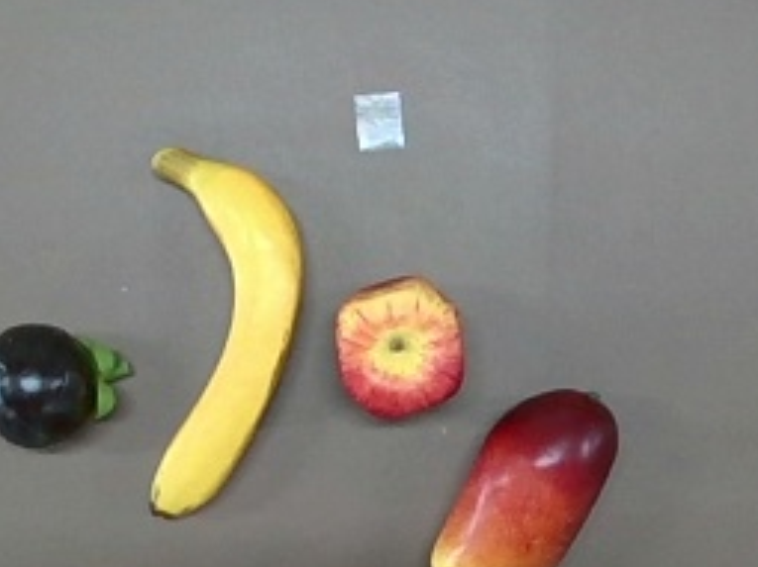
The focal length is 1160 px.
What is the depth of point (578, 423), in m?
0.566
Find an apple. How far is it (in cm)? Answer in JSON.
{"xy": [399, 351], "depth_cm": 55.5}
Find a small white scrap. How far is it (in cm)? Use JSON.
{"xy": [381, 120], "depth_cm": 61.2}
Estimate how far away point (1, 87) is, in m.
0.609
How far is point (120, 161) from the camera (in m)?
0.610
